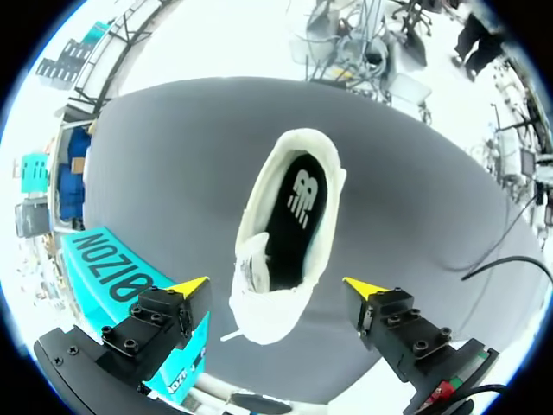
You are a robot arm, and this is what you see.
1. Quick one: depth of the spot at pixel (371,214)?
22.3 centimetres
2. Camera distance of the spot at pixel (363,98)?
20.6 centimetres
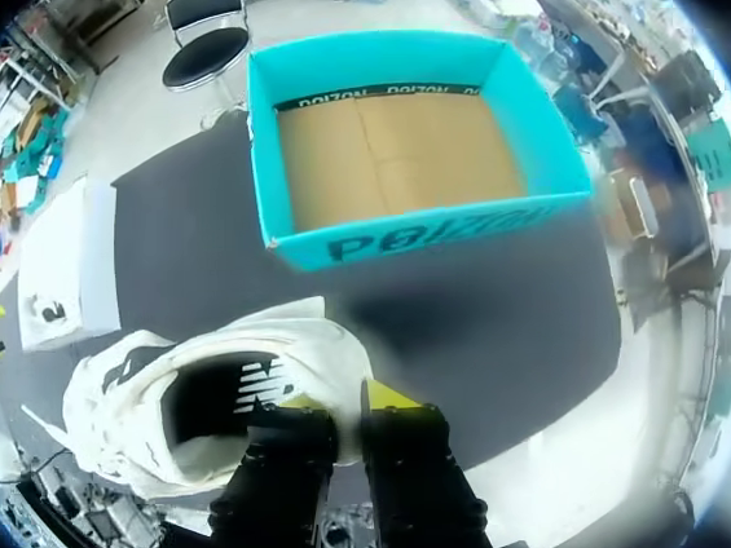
3. Quick one: depth of the spot at pixel (198,151)?
38.9 centimetres
4. Camera distance of the spot at pixel (205,257)?
37.0 centimetres
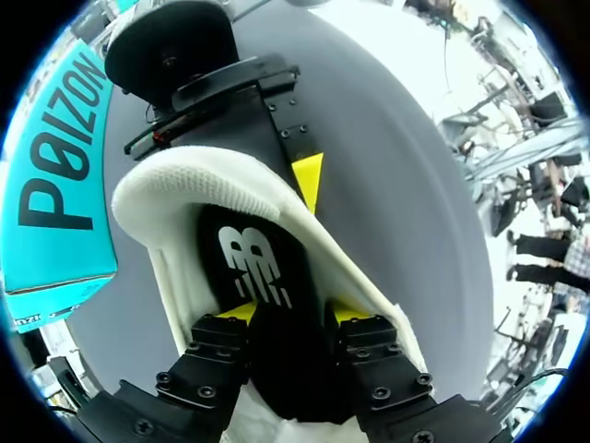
5. Quick one: depth of the spot at pixel (361,227)?
15.2 centimetres
6. Camera distance of the black insole at (253,268)?
10.9 centimetres
